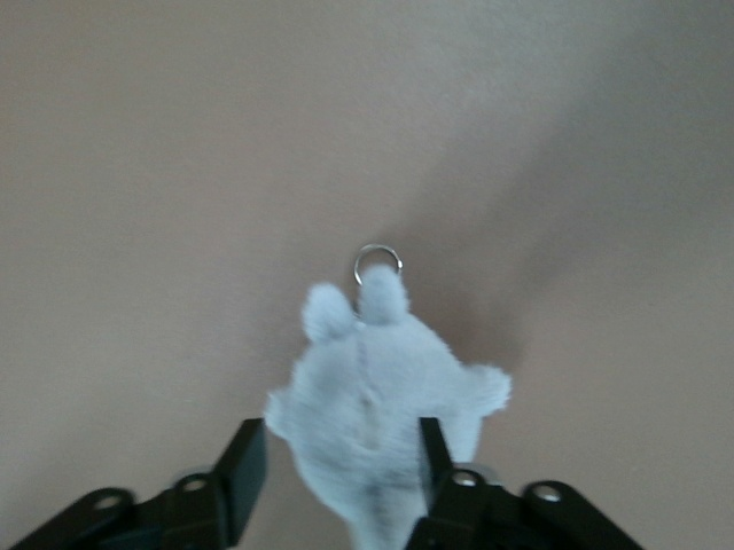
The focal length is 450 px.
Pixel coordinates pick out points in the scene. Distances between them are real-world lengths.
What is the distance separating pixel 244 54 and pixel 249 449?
0.617 feet

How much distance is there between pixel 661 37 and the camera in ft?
0.66

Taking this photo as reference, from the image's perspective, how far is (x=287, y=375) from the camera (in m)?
0.24

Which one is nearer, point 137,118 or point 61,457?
point 137,118

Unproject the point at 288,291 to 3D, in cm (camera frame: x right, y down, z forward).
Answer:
(-4.3, 0.8, 23.5)

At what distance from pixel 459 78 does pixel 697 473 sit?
0.773 ft

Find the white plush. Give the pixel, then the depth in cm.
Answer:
[379,390], 18.2 cm

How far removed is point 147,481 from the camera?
0.26 meters

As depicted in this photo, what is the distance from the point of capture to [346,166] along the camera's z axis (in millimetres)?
225

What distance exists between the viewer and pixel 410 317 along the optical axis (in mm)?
209

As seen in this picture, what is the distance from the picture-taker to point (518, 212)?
219 millimetres

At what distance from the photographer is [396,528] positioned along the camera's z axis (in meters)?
0.17

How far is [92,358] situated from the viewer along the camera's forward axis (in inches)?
10.00

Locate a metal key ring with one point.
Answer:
(377, 261)

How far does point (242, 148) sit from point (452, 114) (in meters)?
0.11

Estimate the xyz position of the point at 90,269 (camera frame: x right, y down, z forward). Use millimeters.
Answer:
(-157, -4, 247)

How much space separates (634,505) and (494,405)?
110 millimetres

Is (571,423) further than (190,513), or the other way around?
(571,423)

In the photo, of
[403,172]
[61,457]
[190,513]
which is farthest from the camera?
[61,457]
